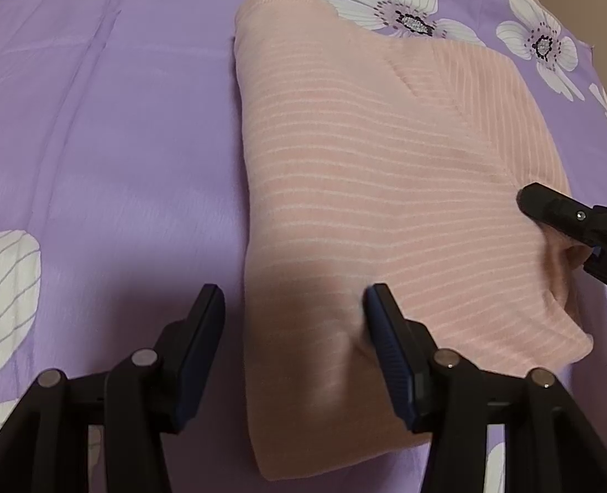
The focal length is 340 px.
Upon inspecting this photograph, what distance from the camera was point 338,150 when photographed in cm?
12.3

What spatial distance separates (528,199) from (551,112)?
0.916 ft

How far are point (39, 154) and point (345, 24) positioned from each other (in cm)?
18.7

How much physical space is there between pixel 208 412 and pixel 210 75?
0.178m

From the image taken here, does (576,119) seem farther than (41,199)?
Yes

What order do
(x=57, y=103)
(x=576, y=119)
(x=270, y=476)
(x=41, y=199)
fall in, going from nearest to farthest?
(x=270, y=476) < (x=41, y=199) < (x=57, y=103) < (x=576, y=119)

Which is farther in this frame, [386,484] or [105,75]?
[105,75]

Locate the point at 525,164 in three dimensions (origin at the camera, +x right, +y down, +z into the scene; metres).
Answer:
(0.132, -0.045, 0.166)

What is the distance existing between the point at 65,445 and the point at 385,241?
0.121m

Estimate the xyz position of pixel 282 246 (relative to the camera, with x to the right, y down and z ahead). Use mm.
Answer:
(-7, 0, 109)

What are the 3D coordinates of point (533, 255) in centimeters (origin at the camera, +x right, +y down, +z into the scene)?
(11.9, 0.8, 14.8)

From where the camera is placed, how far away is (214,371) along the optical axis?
0.373 ft

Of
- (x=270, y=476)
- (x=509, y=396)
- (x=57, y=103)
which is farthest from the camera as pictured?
(x=57, y=103)

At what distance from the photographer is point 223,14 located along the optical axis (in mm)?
214

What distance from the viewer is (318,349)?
104 millimetres

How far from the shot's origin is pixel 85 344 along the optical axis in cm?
10.3

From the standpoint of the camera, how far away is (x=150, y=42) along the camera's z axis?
0.180 metres

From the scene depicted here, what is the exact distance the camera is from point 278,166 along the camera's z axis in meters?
0.116

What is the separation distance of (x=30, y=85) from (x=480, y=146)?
0.273m

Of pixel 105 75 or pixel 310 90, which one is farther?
pixel 105 75

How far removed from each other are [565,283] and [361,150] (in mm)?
136

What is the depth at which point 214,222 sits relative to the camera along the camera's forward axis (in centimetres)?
13.9

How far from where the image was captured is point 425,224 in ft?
0.451
